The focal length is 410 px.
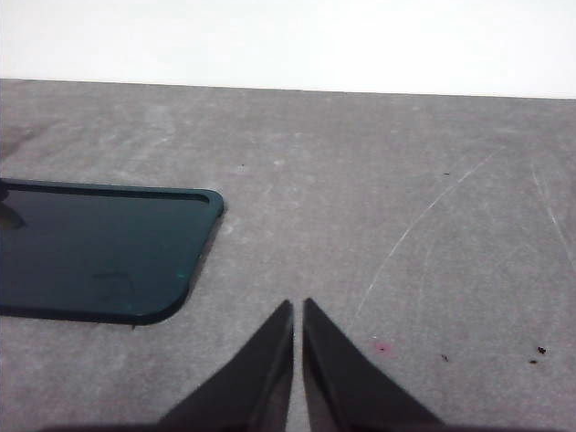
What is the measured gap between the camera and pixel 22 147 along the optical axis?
0.49 metres

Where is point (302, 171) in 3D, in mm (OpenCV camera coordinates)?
(16, -49, 451)

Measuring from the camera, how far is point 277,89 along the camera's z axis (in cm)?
69.7

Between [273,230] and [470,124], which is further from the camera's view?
[470,124]

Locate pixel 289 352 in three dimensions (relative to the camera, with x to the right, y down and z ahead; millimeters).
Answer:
(0, 35, 105)

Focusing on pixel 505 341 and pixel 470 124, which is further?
pixel 470 124

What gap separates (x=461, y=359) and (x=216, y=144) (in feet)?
1.21

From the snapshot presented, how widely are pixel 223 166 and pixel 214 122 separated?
134 millimetres

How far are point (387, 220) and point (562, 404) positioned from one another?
189 mm

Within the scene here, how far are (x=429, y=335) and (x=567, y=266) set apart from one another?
14.5cm

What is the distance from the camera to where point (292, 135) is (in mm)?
535

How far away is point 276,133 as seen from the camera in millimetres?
538

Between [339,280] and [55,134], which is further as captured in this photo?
[55,134]

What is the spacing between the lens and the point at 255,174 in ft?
1.46

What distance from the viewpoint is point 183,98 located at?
2.140ft

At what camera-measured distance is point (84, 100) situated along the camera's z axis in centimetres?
63.4

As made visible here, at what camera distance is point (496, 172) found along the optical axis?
45.2cm
